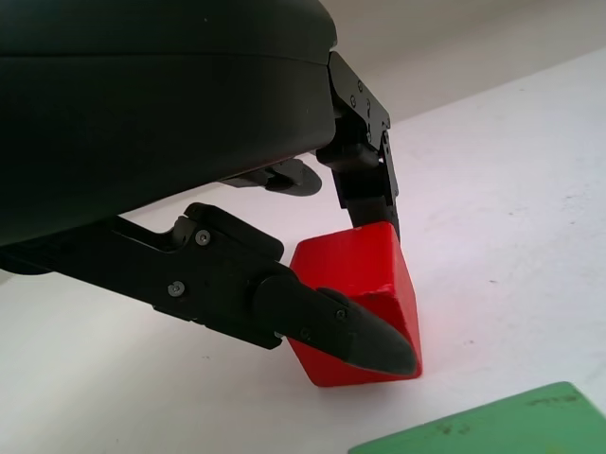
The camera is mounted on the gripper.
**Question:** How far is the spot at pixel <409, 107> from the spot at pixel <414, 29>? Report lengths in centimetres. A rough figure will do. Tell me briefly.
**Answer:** Going straight from the spot at pixel <409, 107> to the spot at pixel <414, 29> covers 10 centimetres.

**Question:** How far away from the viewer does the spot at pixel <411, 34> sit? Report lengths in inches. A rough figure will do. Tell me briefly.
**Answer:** In this image, the depth of the spot at pixel <411, 34> is roughly 19 inches.

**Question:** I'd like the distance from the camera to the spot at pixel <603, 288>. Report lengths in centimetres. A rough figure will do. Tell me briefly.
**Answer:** Seen from the camera, the spot at pixel <603, 288> lies at a depth of 16 centimetres.

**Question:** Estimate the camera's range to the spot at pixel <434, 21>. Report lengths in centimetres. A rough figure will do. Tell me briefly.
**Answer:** From the lens, the spot at pixel <434, 21> is about 47 centimetres away.

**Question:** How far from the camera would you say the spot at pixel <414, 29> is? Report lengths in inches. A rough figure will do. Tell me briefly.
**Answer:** The spot at pixel <414, 29> appears at a camera distance of 19 inches.

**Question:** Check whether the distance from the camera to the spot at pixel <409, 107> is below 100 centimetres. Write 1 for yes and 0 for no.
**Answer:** 1

